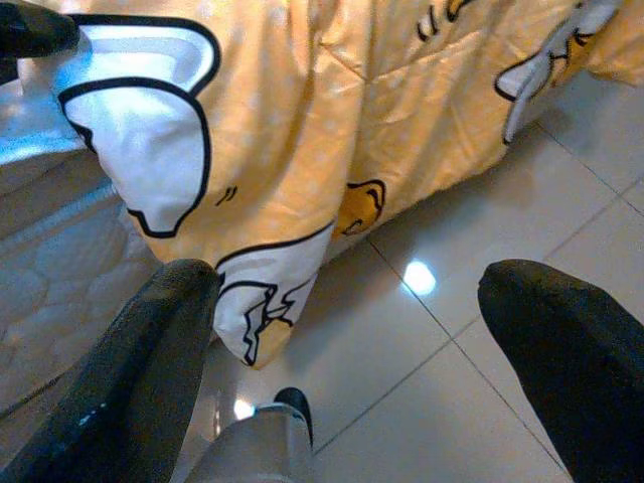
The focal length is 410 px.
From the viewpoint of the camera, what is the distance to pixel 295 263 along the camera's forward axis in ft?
1.343

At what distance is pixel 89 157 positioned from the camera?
267mm

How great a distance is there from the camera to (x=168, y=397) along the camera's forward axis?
0.234ft

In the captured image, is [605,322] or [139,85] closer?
[605,322]

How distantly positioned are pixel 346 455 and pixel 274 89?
0.603 meters

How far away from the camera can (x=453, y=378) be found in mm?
729

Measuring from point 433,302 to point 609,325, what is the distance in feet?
2.430

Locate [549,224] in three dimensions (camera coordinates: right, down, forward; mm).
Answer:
(486, -28, 867)

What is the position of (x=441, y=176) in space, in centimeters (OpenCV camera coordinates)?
(15.5, -8.0, 53.0)

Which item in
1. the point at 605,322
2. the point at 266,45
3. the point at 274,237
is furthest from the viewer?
the point at 274,237

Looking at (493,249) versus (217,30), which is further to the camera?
(493,249)

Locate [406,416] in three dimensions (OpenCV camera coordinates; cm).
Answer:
(14.4, 30.6, 69.9)

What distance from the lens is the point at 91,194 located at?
11.31 inches

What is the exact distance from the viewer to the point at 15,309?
0.319 m

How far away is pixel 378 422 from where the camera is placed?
0.692 metres

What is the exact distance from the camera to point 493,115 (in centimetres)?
49.8

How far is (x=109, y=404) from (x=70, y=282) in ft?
1.093

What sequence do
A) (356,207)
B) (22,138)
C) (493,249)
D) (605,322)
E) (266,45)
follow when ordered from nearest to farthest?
(605,322) → (22,138) → (266,45) → (356,207) → (493,249)

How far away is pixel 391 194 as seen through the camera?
490 mm

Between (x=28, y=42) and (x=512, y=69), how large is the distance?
465 millimetres

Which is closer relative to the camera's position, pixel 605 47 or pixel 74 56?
pixel 74 56

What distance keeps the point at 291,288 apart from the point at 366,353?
13.82 inches

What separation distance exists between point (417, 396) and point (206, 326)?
697mm
